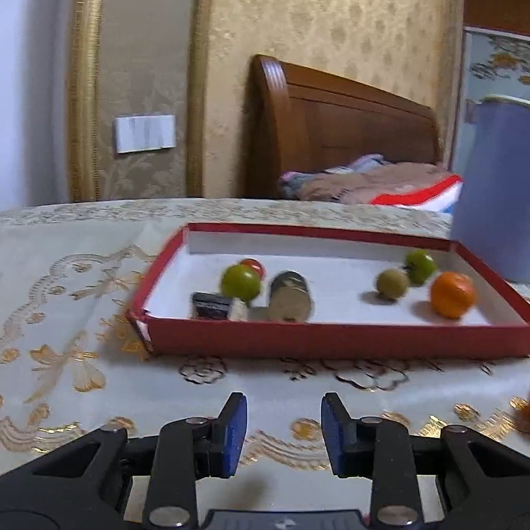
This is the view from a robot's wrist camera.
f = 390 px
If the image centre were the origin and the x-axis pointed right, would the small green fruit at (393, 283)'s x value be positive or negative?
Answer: positive
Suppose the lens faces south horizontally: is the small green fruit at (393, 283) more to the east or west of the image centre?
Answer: west
